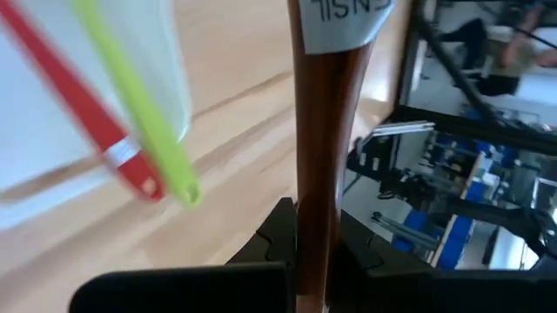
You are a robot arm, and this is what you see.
the paper label at pixel <342, 17> camera distance (millimetres)	46
the spot at <18, 69> depth value (millimetres)	162
distance from camera to the spot at <254, 117> (millimetres)	333
the spot at <424, 252> z-depth (millimetres)	3356
camera range to the spot at <270, 193> (millimetres)	410
